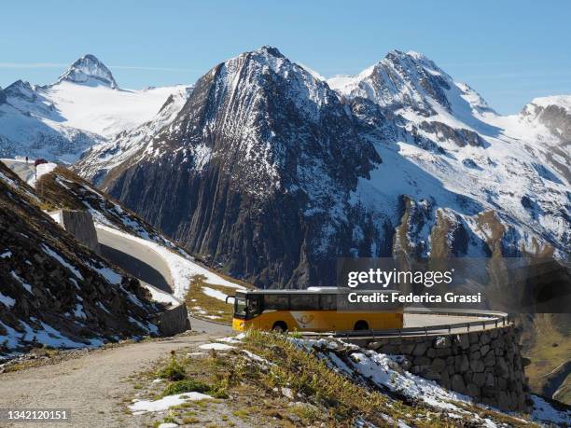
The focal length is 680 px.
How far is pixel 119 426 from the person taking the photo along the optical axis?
1549 cm

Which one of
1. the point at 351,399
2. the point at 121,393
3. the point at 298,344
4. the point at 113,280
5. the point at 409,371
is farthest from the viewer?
the point at 113,280

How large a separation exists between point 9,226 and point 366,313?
70.4 feet

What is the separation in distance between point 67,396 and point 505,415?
2161cm

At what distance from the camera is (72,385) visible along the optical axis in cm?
1953

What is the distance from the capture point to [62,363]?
24.6 meters

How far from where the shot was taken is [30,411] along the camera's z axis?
1655cm

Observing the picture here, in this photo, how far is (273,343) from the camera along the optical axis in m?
26.9

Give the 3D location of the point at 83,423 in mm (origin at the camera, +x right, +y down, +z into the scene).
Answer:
(-4644, 4826, 15633)

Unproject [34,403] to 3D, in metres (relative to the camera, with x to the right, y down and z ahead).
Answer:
(-6.40, 4.84, 17.36)

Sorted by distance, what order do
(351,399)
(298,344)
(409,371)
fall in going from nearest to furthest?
(351,399) → (298,344) → (409,371)

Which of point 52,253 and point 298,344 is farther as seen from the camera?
point 52,253

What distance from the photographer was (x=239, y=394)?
62.3ft

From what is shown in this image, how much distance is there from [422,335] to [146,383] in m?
21.8

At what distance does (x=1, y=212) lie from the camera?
3872cm

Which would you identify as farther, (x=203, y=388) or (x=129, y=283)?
(x=129, y=283)

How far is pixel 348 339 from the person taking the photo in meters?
35.6

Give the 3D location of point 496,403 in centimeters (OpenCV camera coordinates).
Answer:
(1254, 1124, 4034)

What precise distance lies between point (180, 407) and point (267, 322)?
25.9m

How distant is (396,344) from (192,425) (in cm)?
2215

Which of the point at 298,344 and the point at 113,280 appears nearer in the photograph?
the point at 298,344

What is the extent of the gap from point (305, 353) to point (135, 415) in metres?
11.1

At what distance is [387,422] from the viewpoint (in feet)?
70.5
